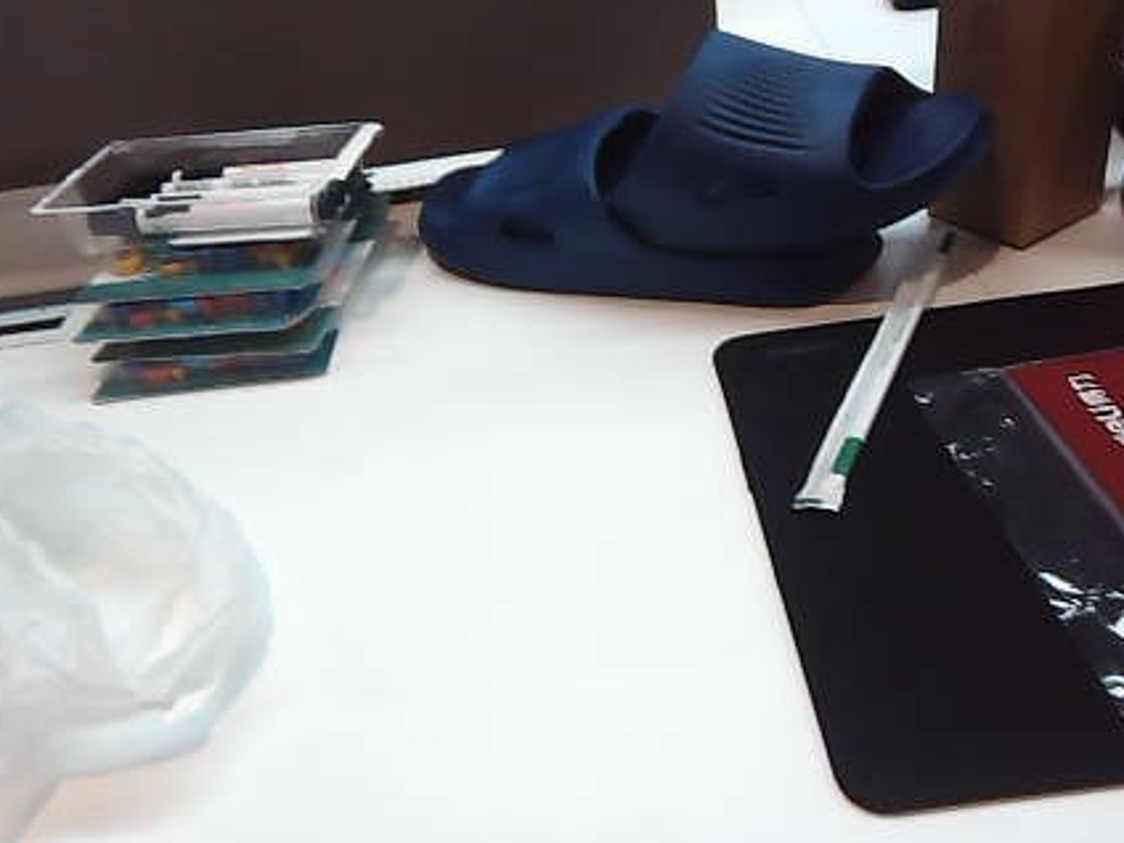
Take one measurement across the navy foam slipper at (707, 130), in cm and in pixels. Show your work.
True size ≈ 13.2 cm
Endpoints: (695, 298), (714, 33)
Size in pixels = √((714 − 695)² + (298 − 33)²) = 266 px
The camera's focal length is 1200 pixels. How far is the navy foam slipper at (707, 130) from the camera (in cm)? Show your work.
Distance from the camera = focal length × true size ÷ size in pixels = 1200 × 13.2 ÷ 266 = 59.5 cm
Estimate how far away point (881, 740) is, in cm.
38.6
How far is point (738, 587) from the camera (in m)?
0.456
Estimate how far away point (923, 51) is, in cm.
88.6
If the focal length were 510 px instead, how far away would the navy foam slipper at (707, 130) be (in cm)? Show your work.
Distance from the camera = focal length × true size ÷ size in pixels = 510 × 13.2 ÷ 266 = 25.3 cm
